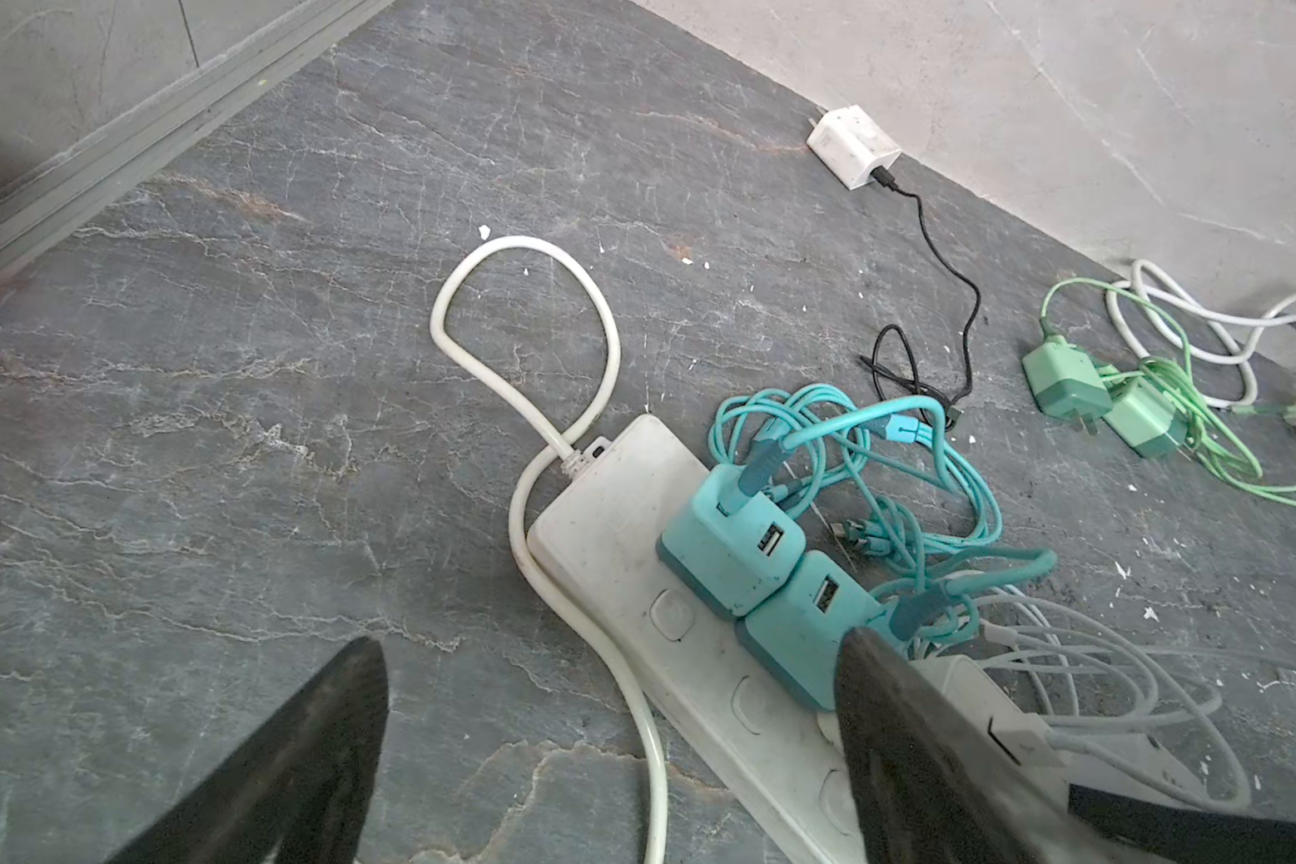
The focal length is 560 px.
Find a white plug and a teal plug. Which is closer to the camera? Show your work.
White plug: pixel (851, 142), depth ≈ 45.7 cm
Teal plug: pixel (795, 628), depth ≈ 19.3 cm
Depths: 19.3 < 45.7
Answer: teal plug
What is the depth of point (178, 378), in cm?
23.1
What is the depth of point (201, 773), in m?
0.175
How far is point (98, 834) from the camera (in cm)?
16.2
